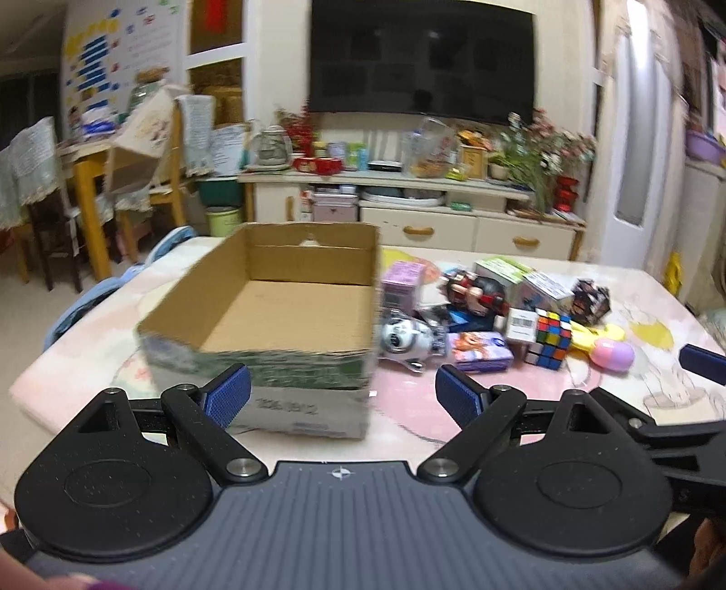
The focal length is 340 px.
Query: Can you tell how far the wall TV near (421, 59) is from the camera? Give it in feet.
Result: 4.3
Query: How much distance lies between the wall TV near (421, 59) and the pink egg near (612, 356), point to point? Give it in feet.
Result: 5.2
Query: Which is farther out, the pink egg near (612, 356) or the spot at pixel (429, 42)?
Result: spot at pixel (429, 42)
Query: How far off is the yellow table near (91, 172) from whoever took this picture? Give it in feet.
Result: 3.9
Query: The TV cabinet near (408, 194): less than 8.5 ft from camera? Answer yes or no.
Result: yes
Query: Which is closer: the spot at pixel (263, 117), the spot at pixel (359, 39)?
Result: spot at pixel (359, 39)
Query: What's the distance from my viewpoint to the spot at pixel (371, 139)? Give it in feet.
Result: 5.2
